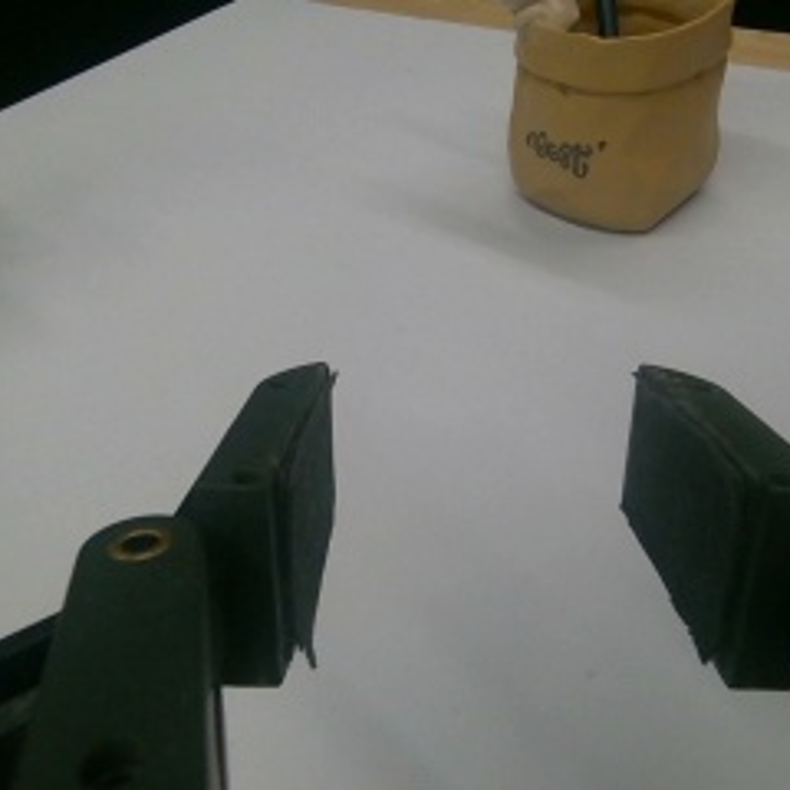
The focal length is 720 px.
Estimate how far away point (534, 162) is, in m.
0.29
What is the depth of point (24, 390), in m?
0.28
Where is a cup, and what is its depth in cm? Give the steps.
Location: (620, 116)
Endpoints: (511, 116), (715, 116)
Apparent size = 715 − 511 = 204 px
Actual size ≈ 7.7 cm
Depth = focal length × actual size / apparent size = 720 × 7.7 / 204 = 27.2 cm
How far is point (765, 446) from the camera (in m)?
0.08
